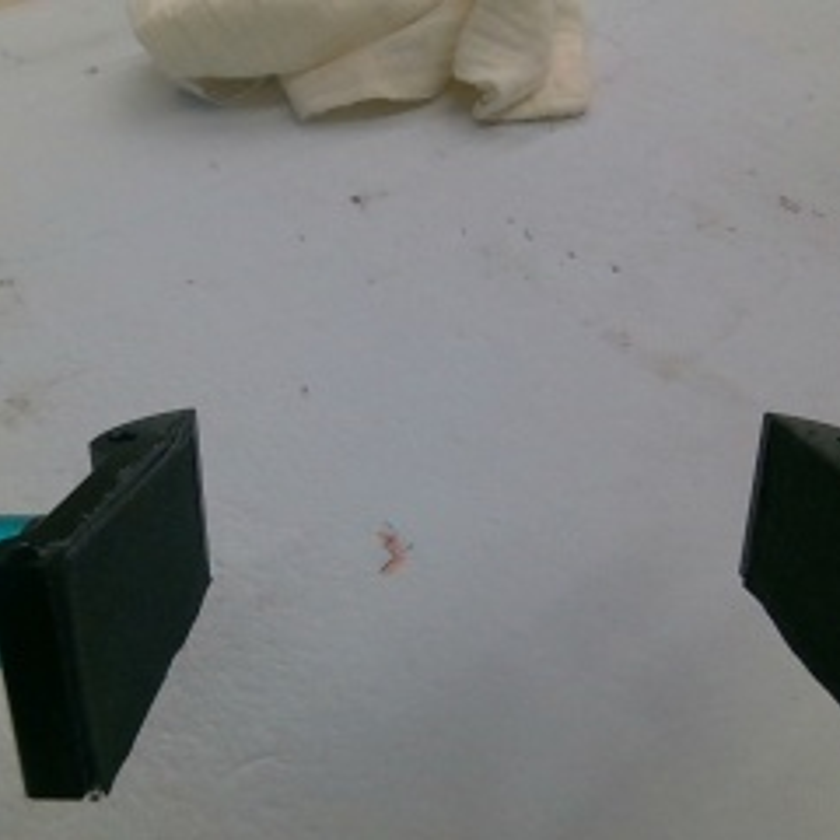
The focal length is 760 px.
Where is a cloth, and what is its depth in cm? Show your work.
Location: (355, 50)
Edge pixels: (155, 61), (586, 61)
Span in pixels = 586 - 155 = 431 px
Actual span ≈ 17.8 cm
Depth = focal length · actual span / span in pixels = 760 · 17.8 / 431 = 31.4 cm
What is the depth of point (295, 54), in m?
0.29
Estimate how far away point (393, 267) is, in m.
0.24
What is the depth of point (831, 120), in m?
0.31
